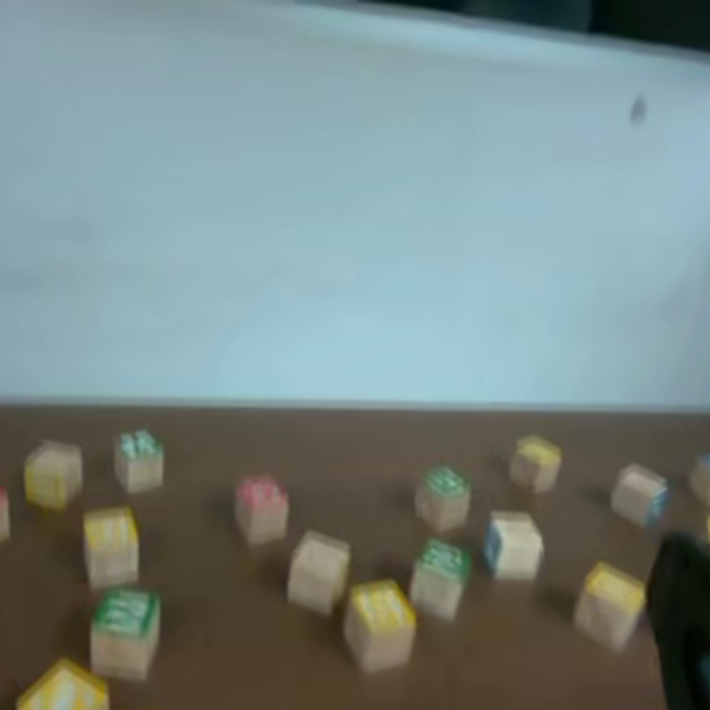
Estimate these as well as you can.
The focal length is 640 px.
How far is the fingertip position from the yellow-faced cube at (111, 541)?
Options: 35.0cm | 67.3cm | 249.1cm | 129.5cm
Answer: 35.0cm
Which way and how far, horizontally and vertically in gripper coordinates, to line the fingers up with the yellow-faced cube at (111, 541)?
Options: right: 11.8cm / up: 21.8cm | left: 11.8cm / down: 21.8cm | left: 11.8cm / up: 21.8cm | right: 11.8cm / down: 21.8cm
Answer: left: 11.8cm / down: 21.8cm
